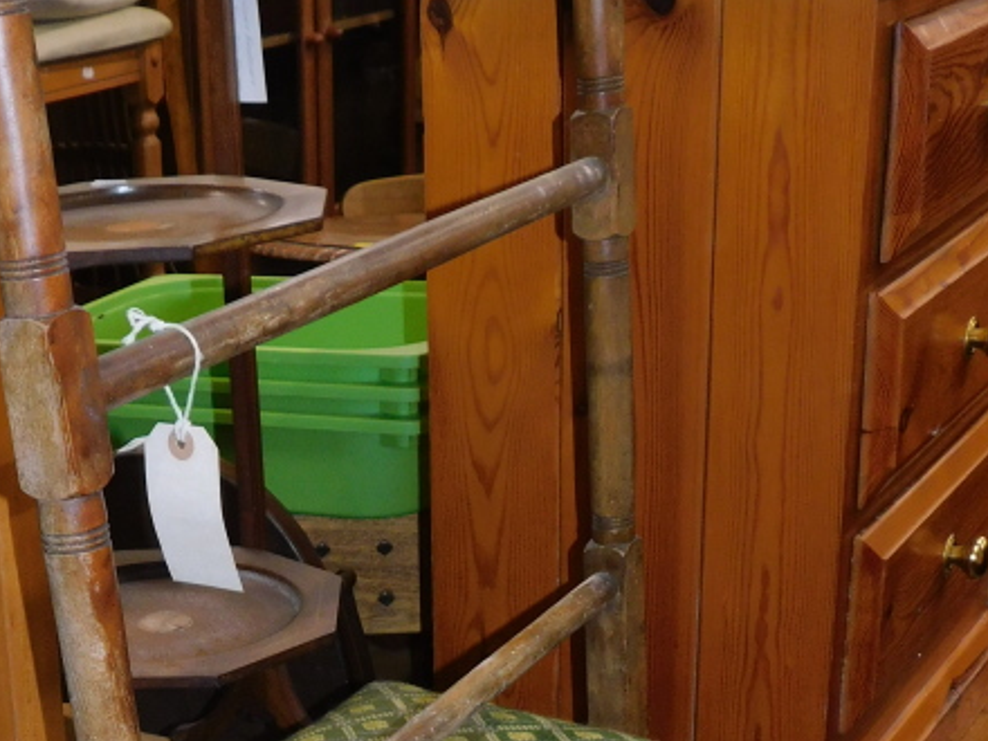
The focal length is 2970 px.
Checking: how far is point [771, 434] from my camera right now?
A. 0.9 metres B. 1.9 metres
B. 1.9 metres
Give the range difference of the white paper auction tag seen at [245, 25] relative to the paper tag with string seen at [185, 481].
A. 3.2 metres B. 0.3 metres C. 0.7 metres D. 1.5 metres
C. 0.7 metres
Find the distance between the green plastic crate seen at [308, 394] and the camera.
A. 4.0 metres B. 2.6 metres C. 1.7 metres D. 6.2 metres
B. 2.6 metres
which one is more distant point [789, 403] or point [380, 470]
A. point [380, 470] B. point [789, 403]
A. point [380, 470]
